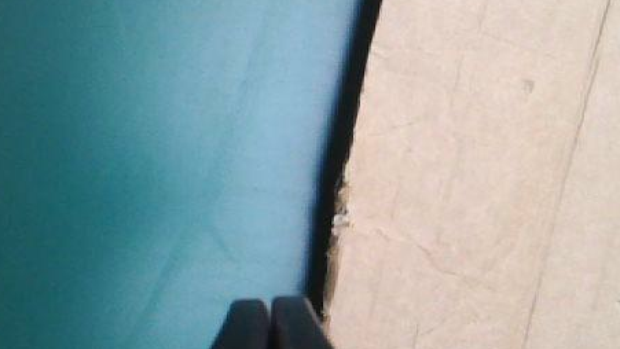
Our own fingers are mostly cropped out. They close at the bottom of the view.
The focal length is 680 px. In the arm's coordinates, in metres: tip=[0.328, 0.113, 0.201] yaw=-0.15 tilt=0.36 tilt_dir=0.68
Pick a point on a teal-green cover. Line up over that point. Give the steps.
Teal-green cover: at (36, 149)
Going straight down, the gripper lands at: (179, 227)
Gap right in the image ≈ -0.046 m
Gap up in the image ≈ 0.029 m
Image right, in the arm's axes = (cos(yaw), sin(yaw)) = (cos(-0.15), sin(-0.15)) = (0.989, -0.149)
Image up, in the arm's axes = (-sin(yaw), cos(yaw)) = (0.149, 0.989)
Move = gap right · image right + gap up · image up = -0.046 · (0.989, -0.149) + 0.029 · (0.149, 0.989) = (-0.041, 0.036) m
Goal = tip + move = (0.328, 0.113) + (-0.041, 0.036) = (0.287, 0.149) m
Distance to move = √((-0.041)² + 0.036²) = 0.055 m
Already lined up (within 0.02 m)? 0.055 ≥ 0.02, so no
